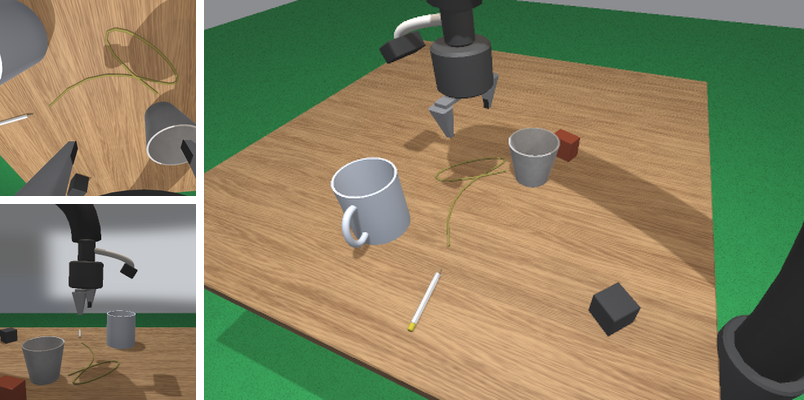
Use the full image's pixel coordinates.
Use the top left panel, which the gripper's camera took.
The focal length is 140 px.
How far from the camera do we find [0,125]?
31.0 centimetres

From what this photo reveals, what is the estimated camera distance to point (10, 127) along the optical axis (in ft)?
1.019

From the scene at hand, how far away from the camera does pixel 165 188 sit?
1.282ft

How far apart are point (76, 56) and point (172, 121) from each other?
17.3cm

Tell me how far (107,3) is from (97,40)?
0.049 m

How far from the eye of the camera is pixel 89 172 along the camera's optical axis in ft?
1.225

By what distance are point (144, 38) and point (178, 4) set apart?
0.189 ft

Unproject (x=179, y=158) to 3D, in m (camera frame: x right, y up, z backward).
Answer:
(0.136, -0.100, -0.216)

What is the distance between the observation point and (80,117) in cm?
28.0

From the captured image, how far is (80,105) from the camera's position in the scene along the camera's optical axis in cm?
26.5

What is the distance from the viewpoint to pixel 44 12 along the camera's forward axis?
0.194 meters

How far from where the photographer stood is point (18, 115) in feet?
0.955

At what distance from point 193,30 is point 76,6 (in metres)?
0.165

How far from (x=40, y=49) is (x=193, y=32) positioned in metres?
0.217

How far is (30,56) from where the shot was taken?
0.575ft

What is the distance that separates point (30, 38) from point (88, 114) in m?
0.160

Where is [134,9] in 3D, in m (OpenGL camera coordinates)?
(0.049, 0.119, -0.179)

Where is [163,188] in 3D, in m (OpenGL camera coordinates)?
(0.194, -0.269, -0.391)
